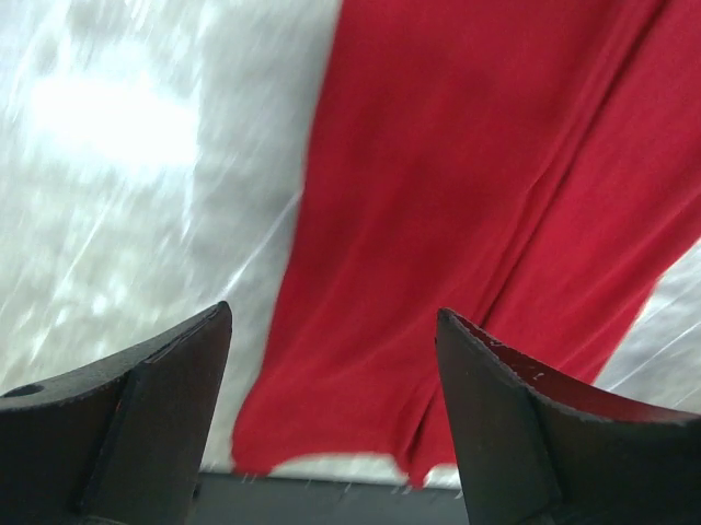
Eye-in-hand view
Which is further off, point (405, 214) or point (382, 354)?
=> point (382, 354)
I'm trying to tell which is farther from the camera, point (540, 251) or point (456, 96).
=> point (540, 251)
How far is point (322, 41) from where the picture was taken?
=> approximately 17.2 centimetres
